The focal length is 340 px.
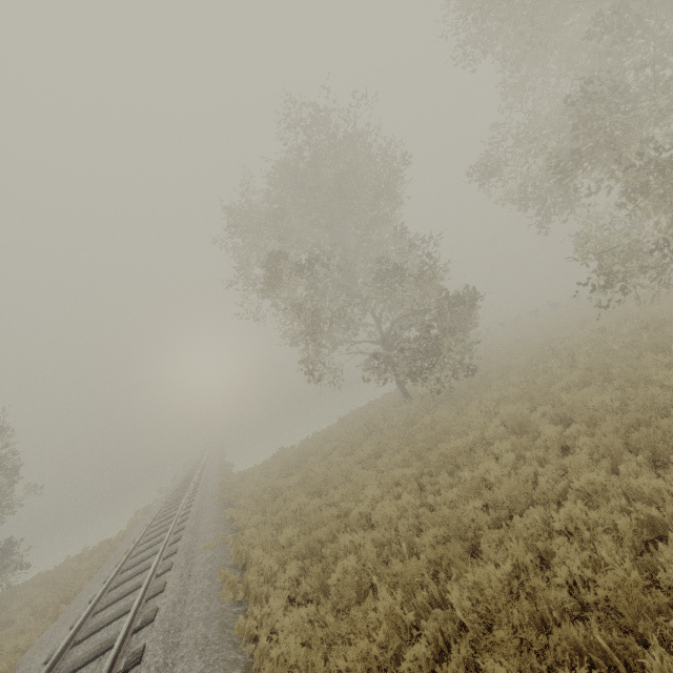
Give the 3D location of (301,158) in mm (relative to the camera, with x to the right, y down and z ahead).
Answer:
(-1819, -9203, 17375)

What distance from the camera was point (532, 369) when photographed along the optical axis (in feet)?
47.6

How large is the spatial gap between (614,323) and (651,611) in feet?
47.9

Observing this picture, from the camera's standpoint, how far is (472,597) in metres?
4.71

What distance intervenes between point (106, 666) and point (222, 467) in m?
22.9

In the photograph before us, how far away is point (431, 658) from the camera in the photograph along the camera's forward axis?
4207 mm

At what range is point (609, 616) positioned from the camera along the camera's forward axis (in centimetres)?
369

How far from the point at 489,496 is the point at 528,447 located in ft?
7.48

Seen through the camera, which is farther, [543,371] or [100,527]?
[100,527]

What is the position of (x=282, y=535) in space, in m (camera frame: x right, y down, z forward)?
(-1.47, 5.41, 9.14)

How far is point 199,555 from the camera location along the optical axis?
33.4 ft

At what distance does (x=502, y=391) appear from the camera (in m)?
13.3

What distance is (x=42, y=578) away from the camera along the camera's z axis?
57.4 ft

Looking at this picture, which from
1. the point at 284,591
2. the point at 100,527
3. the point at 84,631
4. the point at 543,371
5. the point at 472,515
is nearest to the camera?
the point at 472,515

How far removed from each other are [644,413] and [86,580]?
19.2 metres

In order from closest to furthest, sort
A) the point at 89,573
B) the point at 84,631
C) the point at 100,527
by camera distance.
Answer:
the point at 84,631
the point at 89,573
the point at 100,527

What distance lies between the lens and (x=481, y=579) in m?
4.39

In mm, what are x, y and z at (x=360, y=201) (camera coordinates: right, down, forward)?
(1210, -6908, 17203)

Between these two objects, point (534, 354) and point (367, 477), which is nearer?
point (367, 477)

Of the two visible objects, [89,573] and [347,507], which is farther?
[89,573]

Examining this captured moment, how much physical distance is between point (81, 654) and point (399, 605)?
710 centimetres
